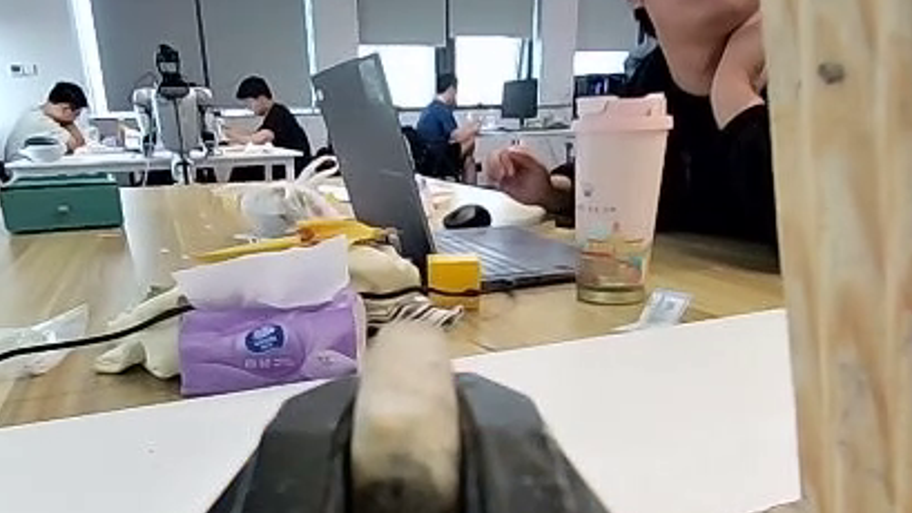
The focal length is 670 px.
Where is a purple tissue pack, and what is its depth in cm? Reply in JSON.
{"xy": [233, 346], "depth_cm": 40.1}
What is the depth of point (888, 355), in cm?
14.4
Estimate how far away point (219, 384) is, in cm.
40.4
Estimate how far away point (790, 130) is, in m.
0.151
